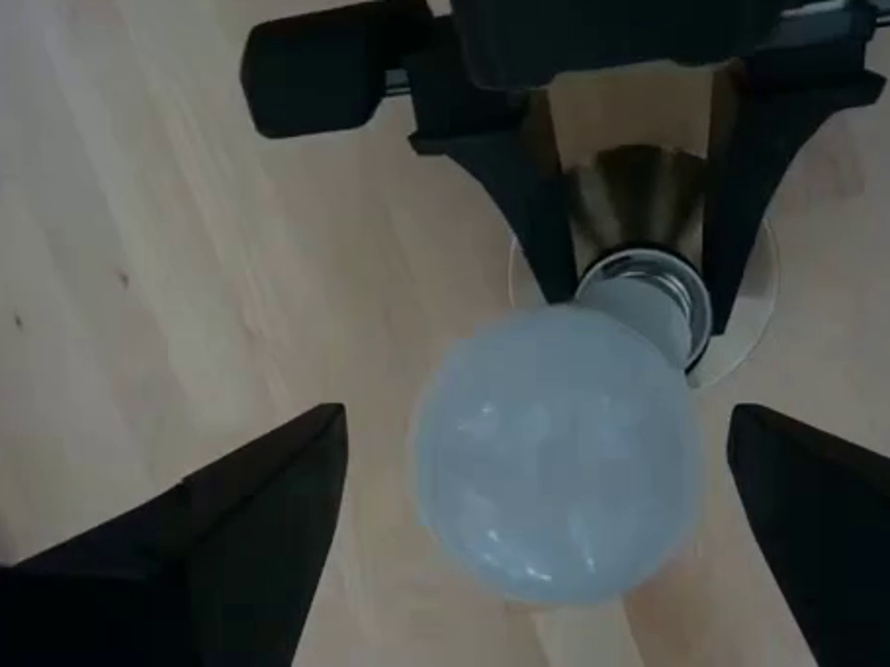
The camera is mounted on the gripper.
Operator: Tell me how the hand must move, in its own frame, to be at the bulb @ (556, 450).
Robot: right: 4 mm / down: 4 mm / forward: 1 mm
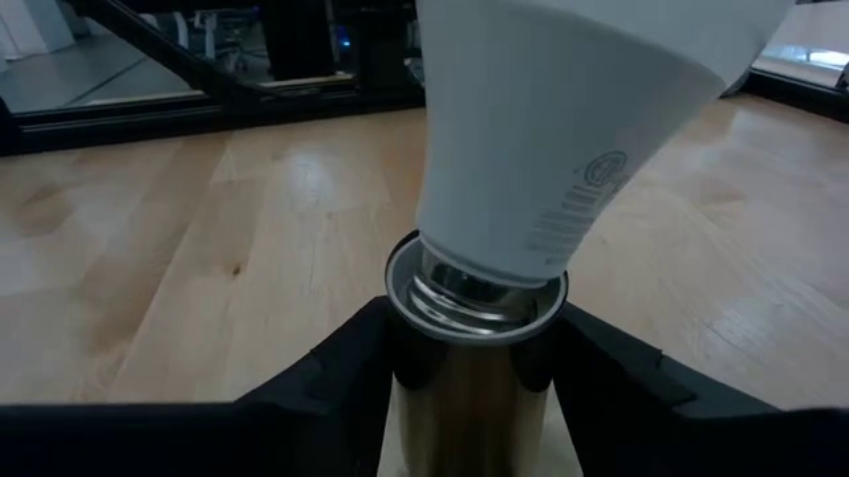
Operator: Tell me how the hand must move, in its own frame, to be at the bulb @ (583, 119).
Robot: right: 11 mm / up: 51 mm / back: 35 mm
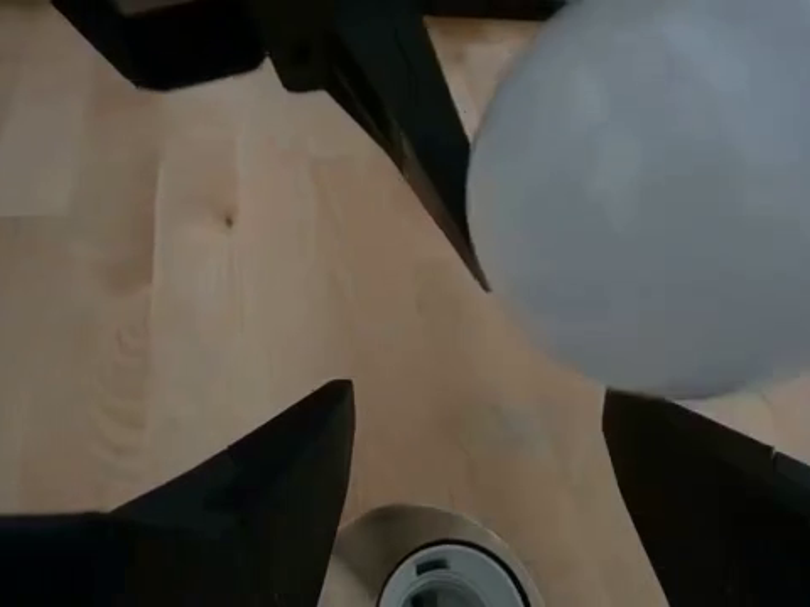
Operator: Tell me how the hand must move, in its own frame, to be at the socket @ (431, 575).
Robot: left: 9 mm / down: 59 mm / forward: 12 mm
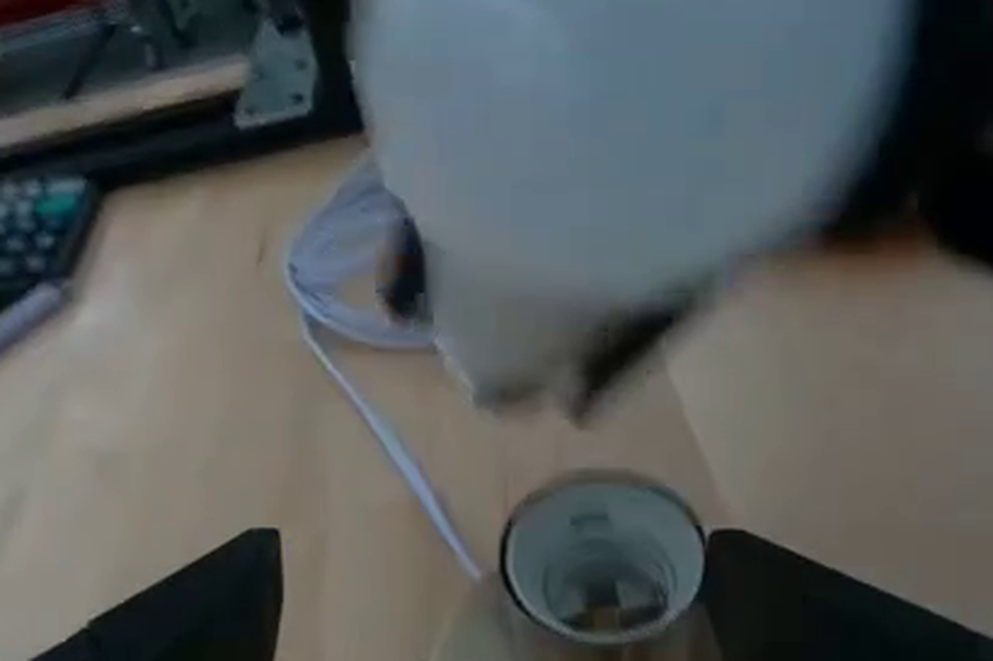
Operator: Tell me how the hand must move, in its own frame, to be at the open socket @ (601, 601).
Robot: right: 24 mm / down: 27 mm / forward: 33 mm
